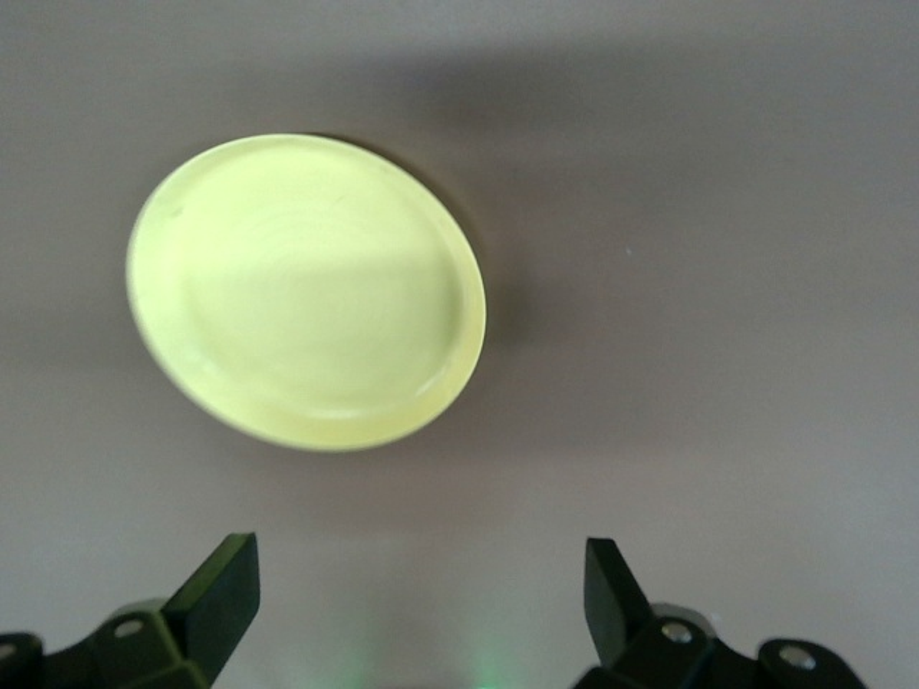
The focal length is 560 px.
- What's the camera's distance to the yellow plate at (308, 294)?
[A] 20.6 inches
[B] 35.3 inches
[C] 12.0 inches
- [C] 12.0 inches
- What would it take, sideways and vertically, for the arm to point at the yellow plate at (308, 294)?
[A] left: 2.9 inches, up: 2.8 inches
[B] right: 2.9 inches, down: 2.8 inches
[C] right: 2.9 inches, up: 2.8 inches
[D] left: 2.9 inches, down: 2.8 inches
- [A] left: 2.9 inches, up: 2.8 inches
